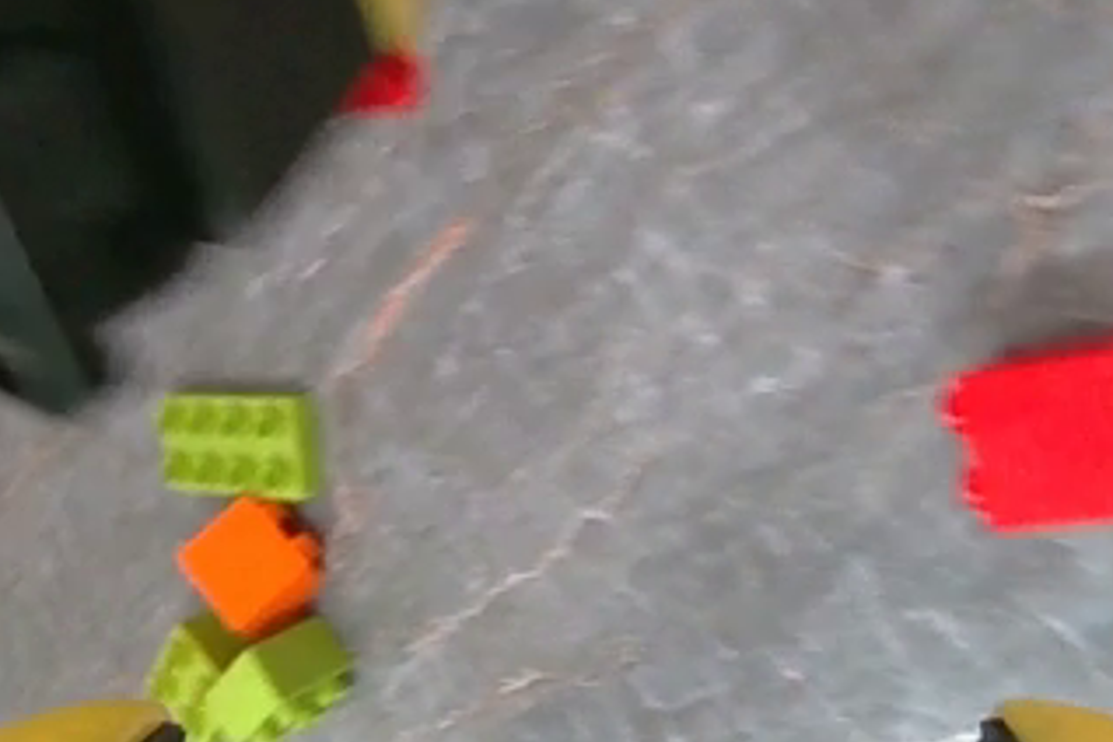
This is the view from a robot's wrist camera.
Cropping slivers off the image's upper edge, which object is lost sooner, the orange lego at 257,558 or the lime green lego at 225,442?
The lime green lego.
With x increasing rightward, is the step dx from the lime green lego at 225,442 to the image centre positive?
Yes.
